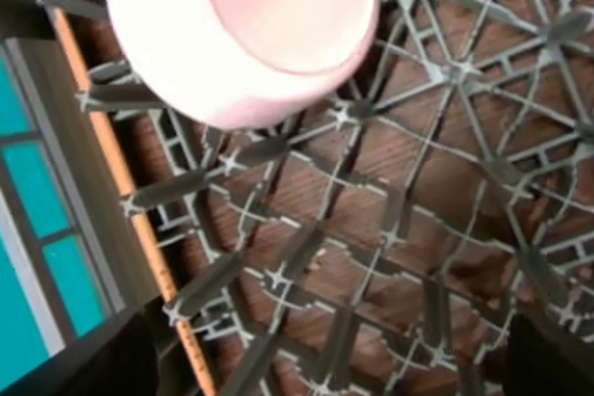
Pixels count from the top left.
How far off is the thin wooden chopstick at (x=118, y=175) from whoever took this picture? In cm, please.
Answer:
31.3 cm.
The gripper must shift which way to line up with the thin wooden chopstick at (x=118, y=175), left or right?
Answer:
Left.
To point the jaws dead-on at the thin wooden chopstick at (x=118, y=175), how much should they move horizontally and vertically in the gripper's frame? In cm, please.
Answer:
12.4 cm left, then 7.8 cm down.
